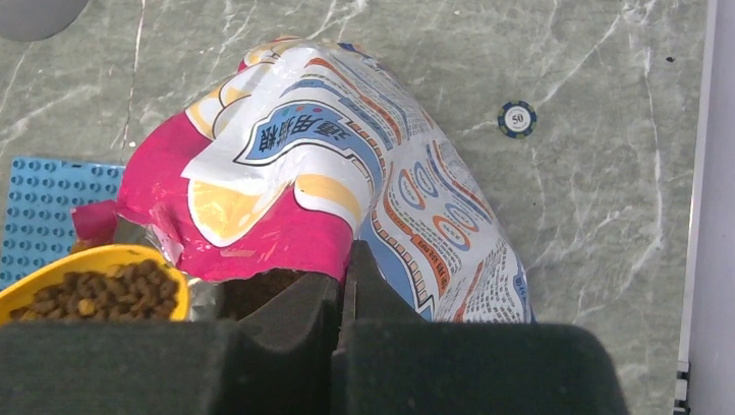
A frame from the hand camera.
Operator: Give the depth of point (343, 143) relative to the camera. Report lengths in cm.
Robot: Approximately 17.0 cm
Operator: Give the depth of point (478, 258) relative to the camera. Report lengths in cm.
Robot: Approximately 25.2 cm
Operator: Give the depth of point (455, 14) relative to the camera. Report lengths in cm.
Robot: Approximately 46.1 cm
